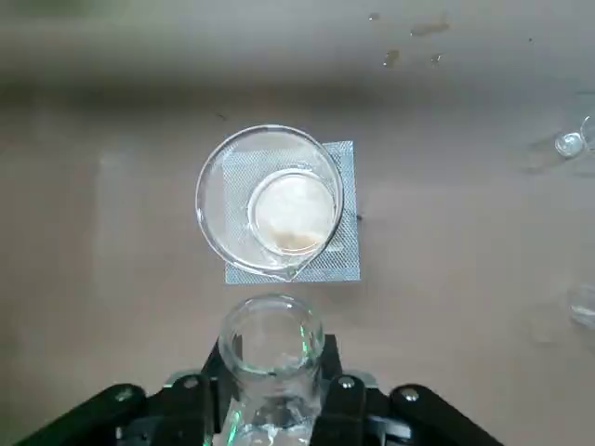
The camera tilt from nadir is 8 degrees.
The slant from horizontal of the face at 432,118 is 0 degrees.
